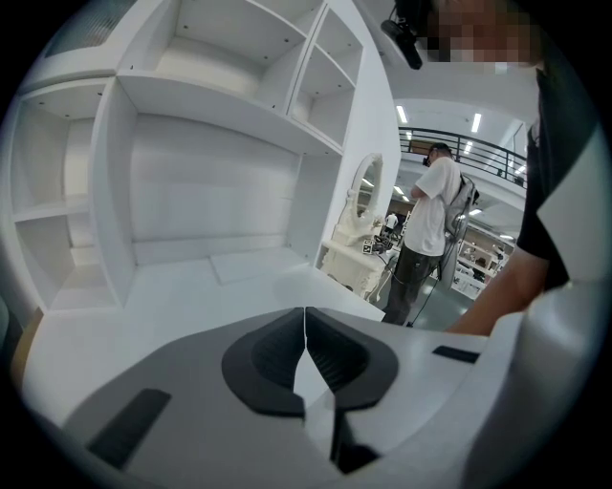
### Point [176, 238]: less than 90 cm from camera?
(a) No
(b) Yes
b

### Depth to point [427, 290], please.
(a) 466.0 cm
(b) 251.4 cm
b

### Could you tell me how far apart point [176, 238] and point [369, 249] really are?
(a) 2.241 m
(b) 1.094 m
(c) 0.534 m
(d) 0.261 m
b

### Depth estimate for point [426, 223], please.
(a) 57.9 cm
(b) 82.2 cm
b

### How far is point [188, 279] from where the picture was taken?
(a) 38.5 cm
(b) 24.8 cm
a

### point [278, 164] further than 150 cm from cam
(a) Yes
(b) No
b

